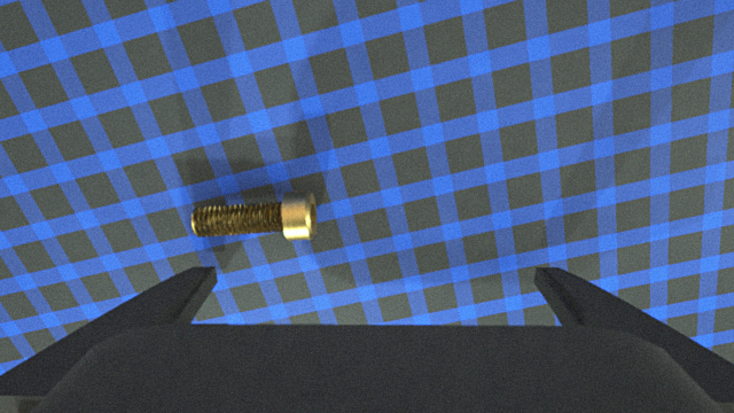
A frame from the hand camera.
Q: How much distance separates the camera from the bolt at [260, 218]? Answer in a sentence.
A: The z-distance from the camera to the bolt at [260, 218] is 9.8 cm.
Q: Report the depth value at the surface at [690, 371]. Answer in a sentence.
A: The surface at [690, 371] lies at roughly 6.6 cm from the camera.
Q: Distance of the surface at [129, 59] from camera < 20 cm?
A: Yes.
